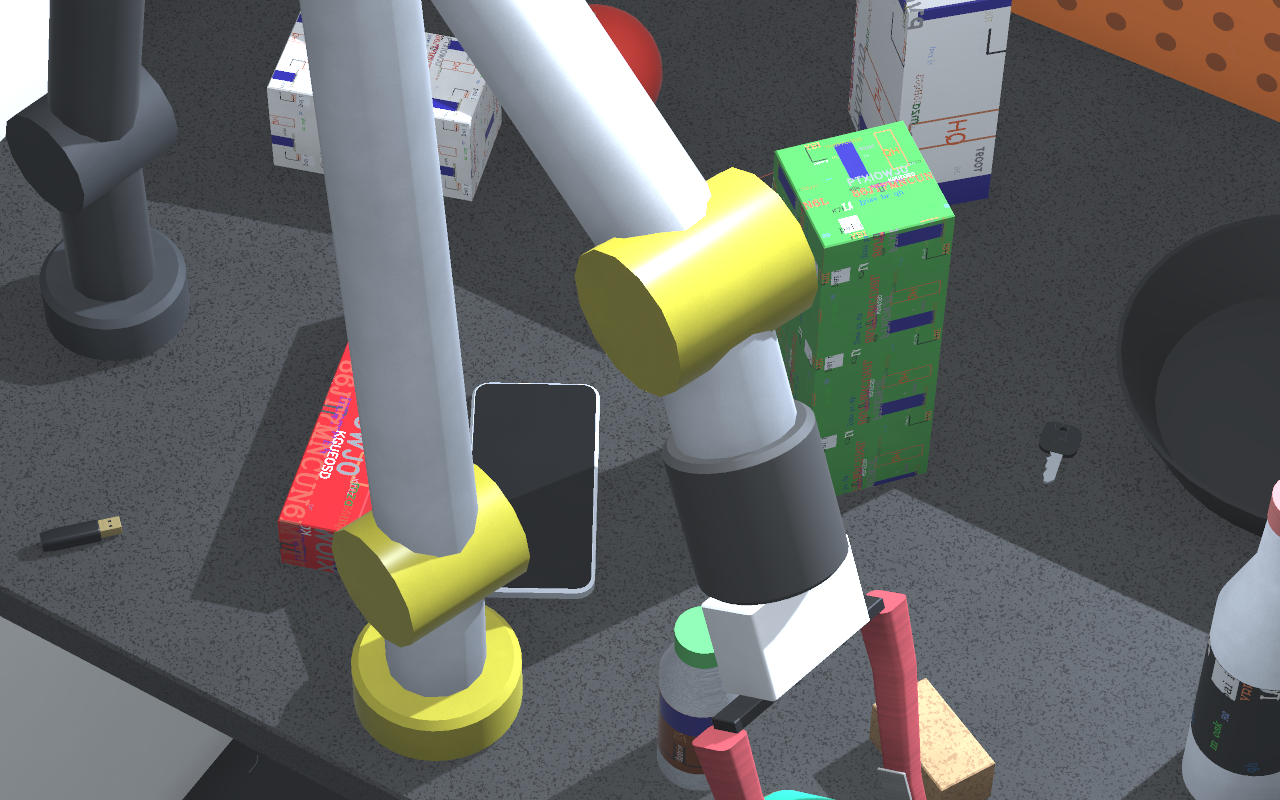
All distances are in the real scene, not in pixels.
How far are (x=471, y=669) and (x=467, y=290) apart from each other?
0.315m

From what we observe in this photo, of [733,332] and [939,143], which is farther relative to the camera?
[939,143]

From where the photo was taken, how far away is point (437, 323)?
5.639 feet

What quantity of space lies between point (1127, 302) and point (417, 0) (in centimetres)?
62.8

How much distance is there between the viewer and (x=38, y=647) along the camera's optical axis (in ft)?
8.346

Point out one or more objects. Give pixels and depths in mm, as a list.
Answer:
- box (868, 299): 1926 mm
- phone (544, 478): 2043 mm

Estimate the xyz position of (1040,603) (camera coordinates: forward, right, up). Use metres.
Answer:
(2.000, 0.220, -0.112)

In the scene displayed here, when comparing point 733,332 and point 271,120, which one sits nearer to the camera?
point 733,332

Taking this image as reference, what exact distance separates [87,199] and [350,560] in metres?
0.288

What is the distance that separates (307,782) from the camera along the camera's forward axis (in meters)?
2.882

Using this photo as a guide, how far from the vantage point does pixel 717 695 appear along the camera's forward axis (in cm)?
185.7

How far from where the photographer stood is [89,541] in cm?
201.5

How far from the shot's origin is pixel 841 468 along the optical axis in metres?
2.029

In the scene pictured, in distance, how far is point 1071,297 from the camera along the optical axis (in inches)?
84.55

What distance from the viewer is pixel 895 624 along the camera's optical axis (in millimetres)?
1626

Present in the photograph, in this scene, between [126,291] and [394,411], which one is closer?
[394,411]

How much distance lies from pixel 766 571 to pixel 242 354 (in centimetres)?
64.7

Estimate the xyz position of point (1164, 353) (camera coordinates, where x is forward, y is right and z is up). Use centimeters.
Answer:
(211.0, 30.4, 2.7)
